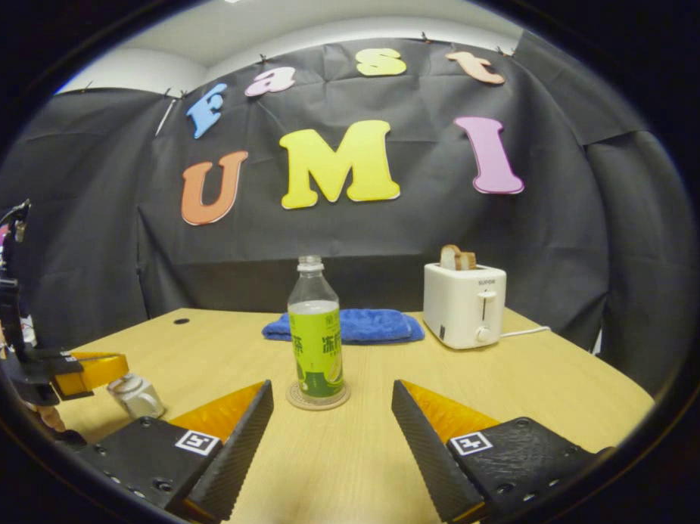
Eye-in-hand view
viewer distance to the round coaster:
306 millimetres
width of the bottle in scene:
57 millimetres
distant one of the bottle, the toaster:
the toaster
